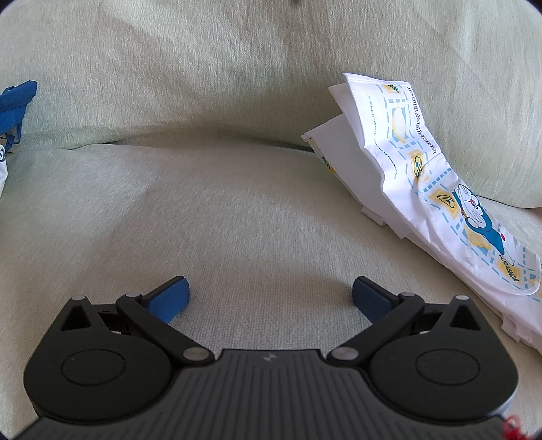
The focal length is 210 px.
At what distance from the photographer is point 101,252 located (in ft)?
0.434

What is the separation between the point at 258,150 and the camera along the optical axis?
26.1 centimetres

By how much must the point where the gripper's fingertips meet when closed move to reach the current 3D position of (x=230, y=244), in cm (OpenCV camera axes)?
(-2.9, -2.2, 2.3)

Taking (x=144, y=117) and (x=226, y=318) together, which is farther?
(x=144, y=117)

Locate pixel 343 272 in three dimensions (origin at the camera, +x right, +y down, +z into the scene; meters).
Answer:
(0.054, 0.033, 0.144)

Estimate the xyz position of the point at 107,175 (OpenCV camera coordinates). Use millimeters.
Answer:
(-210, -67, 203)

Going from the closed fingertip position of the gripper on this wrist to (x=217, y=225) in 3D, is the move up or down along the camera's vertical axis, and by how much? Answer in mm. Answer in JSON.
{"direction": "up", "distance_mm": 36}

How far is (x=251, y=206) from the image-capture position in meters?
0.182

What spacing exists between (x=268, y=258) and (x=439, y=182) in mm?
218

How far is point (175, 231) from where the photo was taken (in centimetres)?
15.6

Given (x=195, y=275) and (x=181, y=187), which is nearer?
(x=195, y=275)

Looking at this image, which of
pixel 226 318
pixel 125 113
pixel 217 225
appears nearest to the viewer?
pixel 226 318

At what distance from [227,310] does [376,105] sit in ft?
0.727

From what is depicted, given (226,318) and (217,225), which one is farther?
(217,225)

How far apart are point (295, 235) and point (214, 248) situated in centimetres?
6.3

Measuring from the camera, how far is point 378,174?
17.2 centimetres

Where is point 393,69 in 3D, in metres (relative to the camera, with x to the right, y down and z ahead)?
(0.168, -0.216, 0.183)

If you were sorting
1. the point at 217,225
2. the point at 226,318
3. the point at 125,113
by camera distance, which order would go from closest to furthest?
the point at 226,318, the point at 217,225, the point at 125,113

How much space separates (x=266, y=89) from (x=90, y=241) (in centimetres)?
26.5

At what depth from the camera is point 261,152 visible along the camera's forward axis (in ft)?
0.844

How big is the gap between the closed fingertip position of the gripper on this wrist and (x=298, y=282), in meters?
0.020

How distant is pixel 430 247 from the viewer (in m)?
0.142

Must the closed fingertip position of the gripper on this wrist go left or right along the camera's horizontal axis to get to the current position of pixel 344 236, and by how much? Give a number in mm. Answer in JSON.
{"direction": "right", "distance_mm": 64}

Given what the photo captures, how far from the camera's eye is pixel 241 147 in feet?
0.868

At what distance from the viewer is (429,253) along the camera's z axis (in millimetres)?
151

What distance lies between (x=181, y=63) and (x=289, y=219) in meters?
0.260

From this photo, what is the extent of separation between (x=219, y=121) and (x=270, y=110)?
7.3 cm
